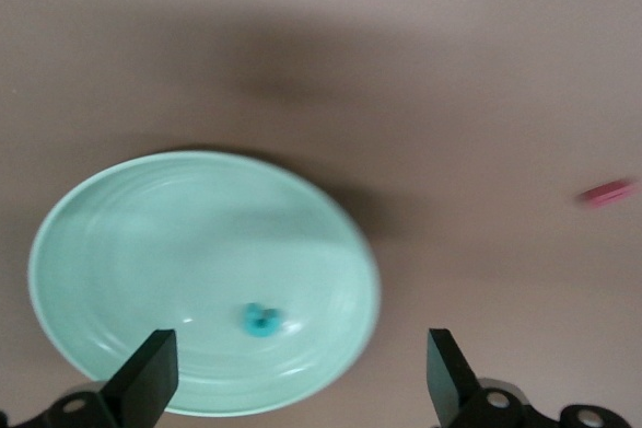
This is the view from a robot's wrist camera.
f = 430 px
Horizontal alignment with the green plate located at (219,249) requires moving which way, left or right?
left

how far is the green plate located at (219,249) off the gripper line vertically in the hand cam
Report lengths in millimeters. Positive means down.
-11

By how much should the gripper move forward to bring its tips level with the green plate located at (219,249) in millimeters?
92

